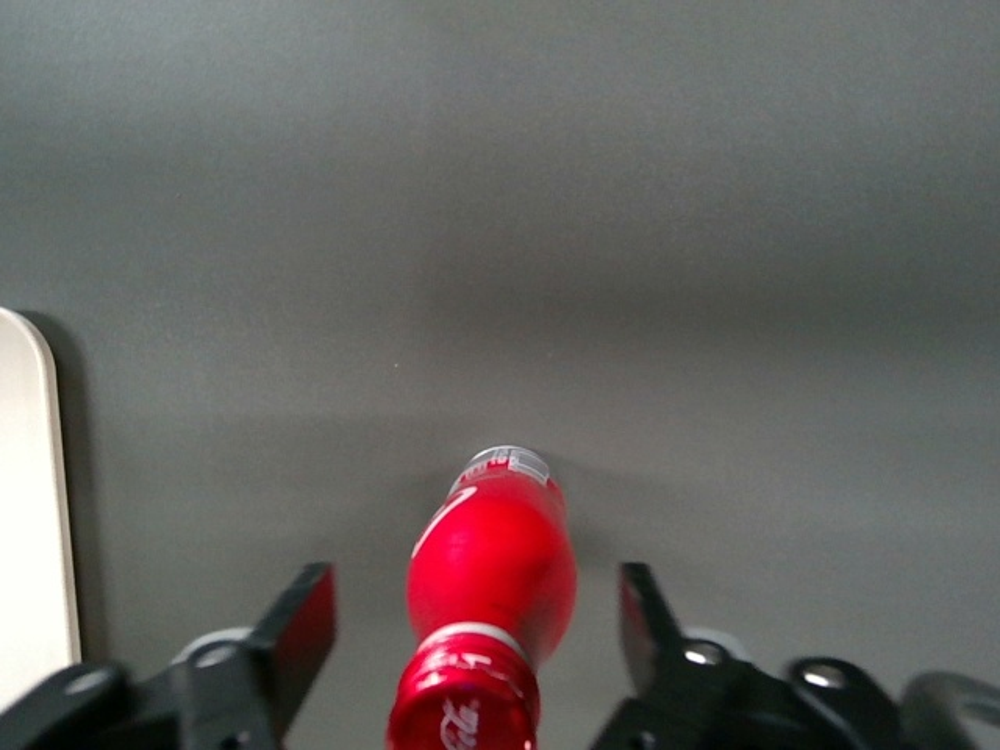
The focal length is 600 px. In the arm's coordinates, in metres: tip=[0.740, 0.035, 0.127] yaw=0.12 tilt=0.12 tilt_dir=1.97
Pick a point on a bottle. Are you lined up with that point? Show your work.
Bottle: at (491, 585)
Where the gripper would land: (469, 582)
Offset right in the picture ~ 0.006 m
Offset up in the picture ~ 0.002 m
Picture right, in the arm's axes = (cos(yaw), sin(yaw)) = (cos(0.12), sin(0.12)) = (0.993, 0.120)
Picture up, in the arm's axes = (-sin(yaw), cos(yaw)) = (-0.120, 0.993)
Move = offset right * picture right + offset up * picture up = 0.006 * (0.993, 0.120) + 0.002 * (-0.120, 0.993) = (0.006, 0.003) m
New position = tip + move = (0.740, 0.035) + (0.006, 0.003) = (0.746, 0.038) m
Length of the move = sqrt(0.006**2 + 0.003**2) = 0.007 m
Lined up (within 0.02 m)? 0.007 < 0.02, so yes
